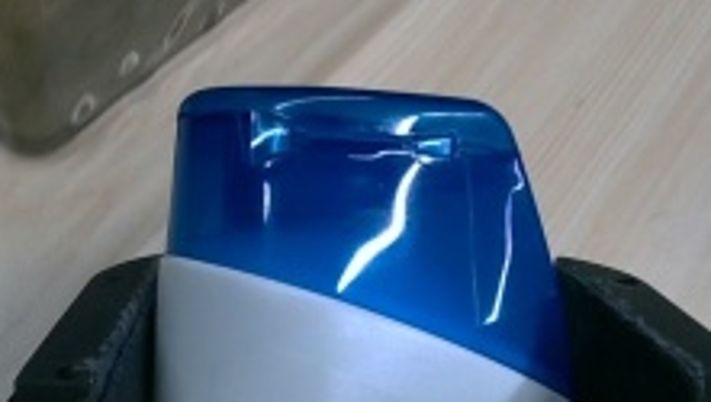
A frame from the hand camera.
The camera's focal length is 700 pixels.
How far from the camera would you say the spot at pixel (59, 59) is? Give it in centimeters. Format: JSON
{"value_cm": 14}
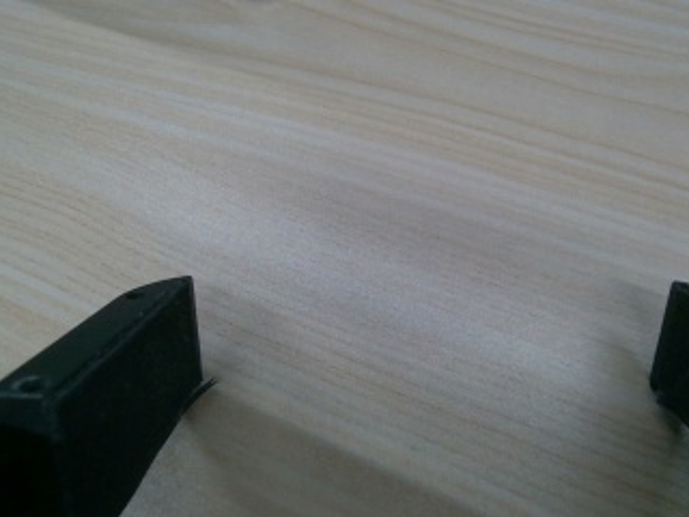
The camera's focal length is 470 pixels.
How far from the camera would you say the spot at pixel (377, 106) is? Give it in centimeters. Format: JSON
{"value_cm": 13}
